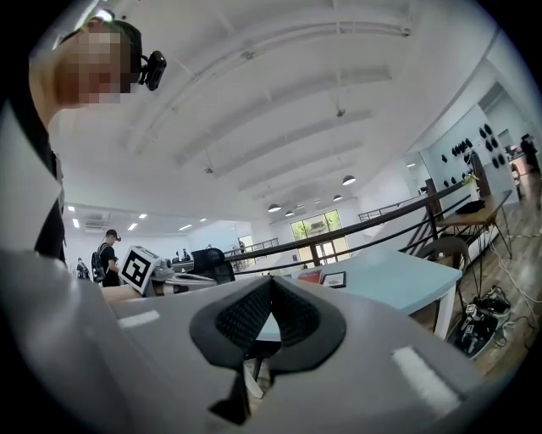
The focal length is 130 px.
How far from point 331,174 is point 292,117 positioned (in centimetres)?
375.8

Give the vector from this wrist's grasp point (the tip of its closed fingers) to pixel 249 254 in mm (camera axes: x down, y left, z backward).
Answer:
(456, 288, -1366)

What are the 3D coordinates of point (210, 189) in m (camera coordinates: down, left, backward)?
(-0.839, 2.321, -4.344)

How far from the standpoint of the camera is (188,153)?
276.7 cm

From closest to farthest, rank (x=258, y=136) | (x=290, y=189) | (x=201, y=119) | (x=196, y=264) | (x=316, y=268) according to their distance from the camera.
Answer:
(x=196, y=264) < (x=316, y=268) < (x=201, y=119) < (x=258, y=136) < (x=290, y=189)

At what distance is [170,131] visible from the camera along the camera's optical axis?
198.4cm

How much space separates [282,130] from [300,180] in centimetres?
289.9

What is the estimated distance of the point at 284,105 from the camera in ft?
7.630

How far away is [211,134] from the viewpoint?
2.562 m

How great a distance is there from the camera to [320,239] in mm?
1228

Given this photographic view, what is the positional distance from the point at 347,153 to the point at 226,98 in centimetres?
465.3

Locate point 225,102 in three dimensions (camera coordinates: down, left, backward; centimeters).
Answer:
(-213.5, 94.2, -195.0)

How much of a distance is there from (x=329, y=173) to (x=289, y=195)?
2.337 m

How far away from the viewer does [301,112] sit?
2655 millimetres

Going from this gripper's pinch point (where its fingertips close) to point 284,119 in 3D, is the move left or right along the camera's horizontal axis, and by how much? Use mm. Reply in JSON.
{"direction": "right", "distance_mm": 262}

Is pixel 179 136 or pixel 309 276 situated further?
pixel 179 136

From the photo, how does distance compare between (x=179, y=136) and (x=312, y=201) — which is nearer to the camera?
(x=179, y=136)

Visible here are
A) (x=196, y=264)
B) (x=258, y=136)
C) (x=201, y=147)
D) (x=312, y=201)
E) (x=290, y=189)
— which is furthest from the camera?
(x=312, y=201)

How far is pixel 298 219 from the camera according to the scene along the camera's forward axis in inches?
295.82

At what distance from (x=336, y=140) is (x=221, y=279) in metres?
4.947

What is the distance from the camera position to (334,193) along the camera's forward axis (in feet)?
21.965

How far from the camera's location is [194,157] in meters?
2.869

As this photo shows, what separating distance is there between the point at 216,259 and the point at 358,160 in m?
6.352

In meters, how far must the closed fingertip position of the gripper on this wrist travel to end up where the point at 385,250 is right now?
1.238

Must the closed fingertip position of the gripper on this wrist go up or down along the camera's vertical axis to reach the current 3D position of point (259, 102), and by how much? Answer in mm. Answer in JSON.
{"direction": "up", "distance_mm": 2325}

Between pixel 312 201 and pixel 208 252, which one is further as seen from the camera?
pixel 312 201

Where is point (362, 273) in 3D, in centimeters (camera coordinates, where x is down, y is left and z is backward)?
(38.0, -54.7, -65.7)
